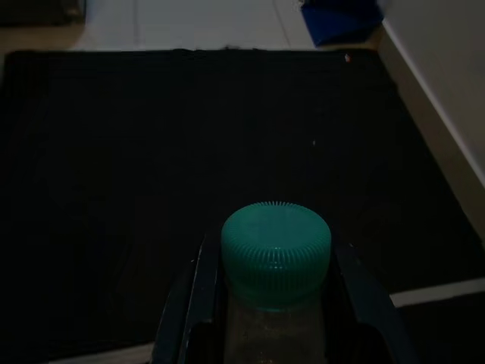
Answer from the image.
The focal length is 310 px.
<question>width of the green ribbed cap? I need it in centimeters.</question>
<answer>2.6 cm</answer>
<question>Need depth of the green ribbed cap from the camera. I need it in centimeters.</question>
<answer>6.9 cm</answer>
